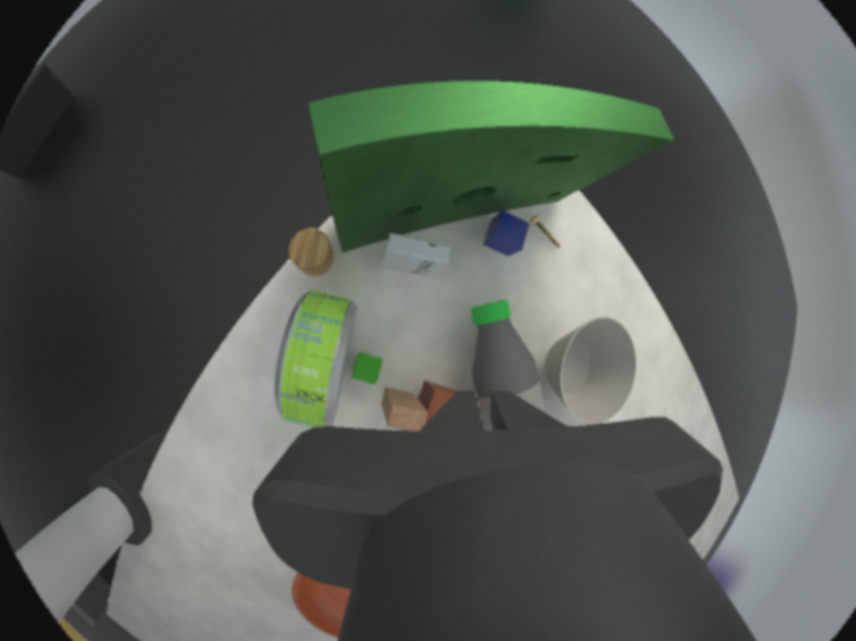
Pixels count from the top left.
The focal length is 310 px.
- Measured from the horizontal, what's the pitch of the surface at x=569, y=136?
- 90°
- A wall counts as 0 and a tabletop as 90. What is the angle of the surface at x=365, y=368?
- 90°
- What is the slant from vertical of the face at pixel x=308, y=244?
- 90°
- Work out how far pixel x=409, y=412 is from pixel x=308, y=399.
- 6 centimetres
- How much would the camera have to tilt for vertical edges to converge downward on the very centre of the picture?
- 12°
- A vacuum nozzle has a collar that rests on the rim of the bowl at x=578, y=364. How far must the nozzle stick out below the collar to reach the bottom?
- 5 centimetres
